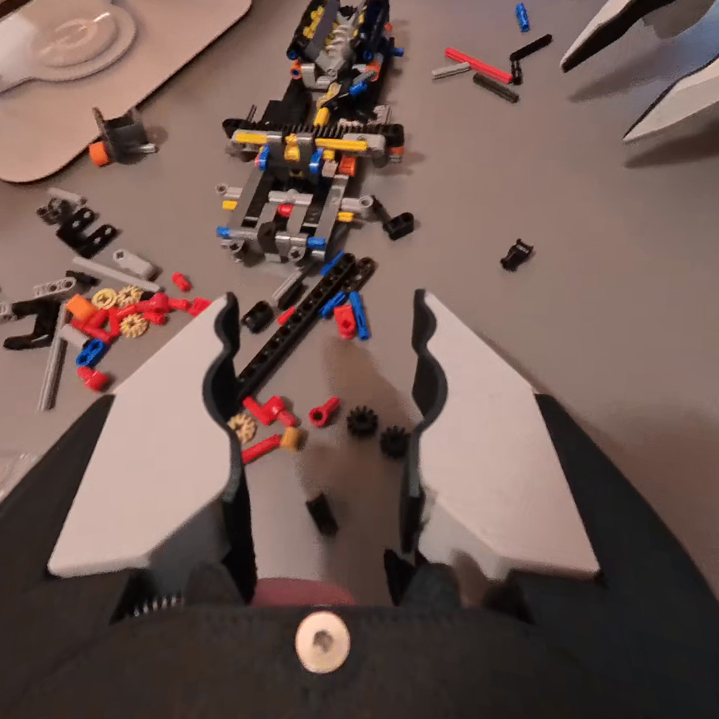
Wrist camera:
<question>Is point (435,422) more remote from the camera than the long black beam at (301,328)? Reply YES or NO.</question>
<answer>NO.</answer>
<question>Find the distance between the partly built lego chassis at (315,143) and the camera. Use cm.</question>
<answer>21.3cm or so.</answer>
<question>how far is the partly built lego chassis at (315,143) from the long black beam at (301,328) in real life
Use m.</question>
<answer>Roughly 0.096m in a straight line.</answer>
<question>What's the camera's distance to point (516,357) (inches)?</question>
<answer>About 7.7in from the camera.</answer>
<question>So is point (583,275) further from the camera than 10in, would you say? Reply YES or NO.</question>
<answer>NO.</answer>
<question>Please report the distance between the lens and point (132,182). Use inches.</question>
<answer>Somewhere near 9.5in.</answer>
